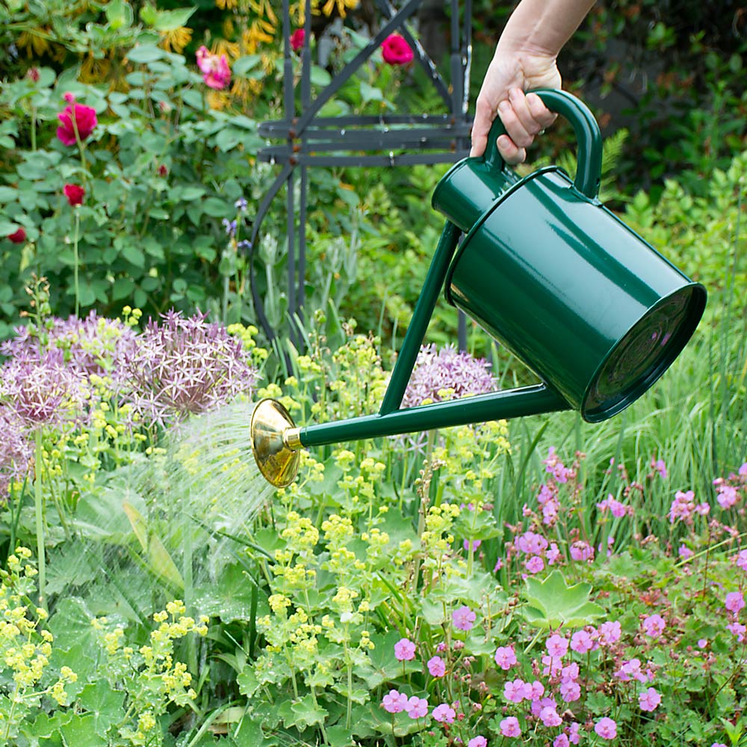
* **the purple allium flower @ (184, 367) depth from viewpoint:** 2.2 m.
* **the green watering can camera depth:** 1.6 m.
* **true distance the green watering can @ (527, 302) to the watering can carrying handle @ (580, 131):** 0.2 m.
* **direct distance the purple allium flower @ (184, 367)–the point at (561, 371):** 0.8 m.
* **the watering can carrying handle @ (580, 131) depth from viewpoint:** 1.6 m.
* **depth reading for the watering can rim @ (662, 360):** 1.7 m.
